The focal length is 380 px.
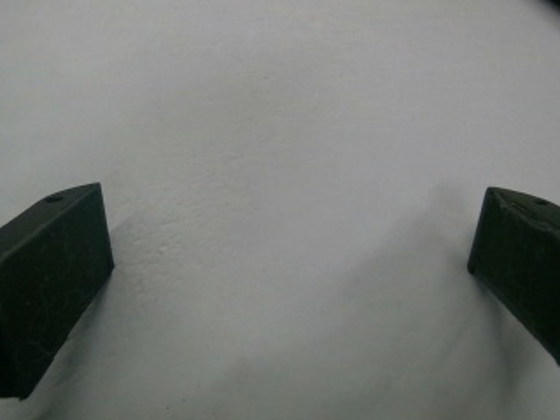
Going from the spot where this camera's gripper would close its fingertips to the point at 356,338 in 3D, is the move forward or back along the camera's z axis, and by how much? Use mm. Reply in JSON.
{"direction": "back", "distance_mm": 21}

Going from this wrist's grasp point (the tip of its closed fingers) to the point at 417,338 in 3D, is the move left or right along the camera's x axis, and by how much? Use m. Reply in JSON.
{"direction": "right", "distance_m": 0.027}

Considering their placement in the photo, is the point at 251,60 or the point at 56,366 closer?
the point at 56,366

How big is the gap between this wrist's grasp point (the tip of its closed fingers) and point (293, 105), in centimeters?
4.0

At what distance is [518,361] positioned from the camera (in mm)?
93

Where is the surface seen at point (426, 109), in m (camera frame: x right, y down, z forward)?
(0.047, -0.033, 0.125)

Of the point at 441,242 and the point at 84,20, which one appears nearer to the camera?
the point at 441,242

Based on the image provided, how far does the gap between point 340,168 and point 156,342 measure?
68 mm

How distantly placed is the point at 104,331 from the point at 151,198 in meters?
0.04

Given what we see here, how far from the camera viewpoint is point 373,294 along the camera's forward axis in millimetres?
97

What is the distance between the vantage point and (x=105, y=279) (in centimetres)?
9.0

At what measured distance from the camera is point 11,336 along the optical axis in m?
0.06

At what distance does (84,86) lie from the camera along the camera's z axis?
0.12 metres

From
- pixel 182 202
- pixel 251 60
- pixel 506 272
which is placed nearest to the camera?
pixel 506 272

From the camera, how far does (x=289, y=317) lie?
9.3 cm

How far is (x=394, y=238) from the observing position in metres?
0.10

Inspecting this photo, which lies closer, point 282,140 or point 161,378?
point 161,378

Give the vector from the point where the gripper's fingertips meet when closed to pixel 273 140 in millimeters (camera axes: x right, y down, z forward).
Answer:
(-8, -27, 2)

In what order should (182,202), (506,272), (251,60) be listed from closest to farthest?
(506,272) < (182,202) < (251,60)

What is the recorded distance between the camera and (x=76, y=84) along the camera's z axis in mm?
117

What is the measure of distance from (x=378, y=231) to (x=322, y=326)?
30mm

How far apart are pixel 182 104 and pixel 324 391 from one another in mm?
90

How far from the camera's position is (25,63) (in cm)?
11.9

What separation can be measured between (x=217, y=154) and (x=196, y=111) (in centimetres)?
1.7

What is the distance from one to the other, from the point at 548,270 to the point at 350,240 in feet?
0.15

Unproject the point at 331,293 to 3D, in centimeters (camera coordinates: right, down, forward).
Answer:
(1.3, 2.1, 9.6)

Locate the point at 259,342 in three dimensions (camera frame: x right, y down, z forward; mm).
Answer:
(-5, 31, 90)
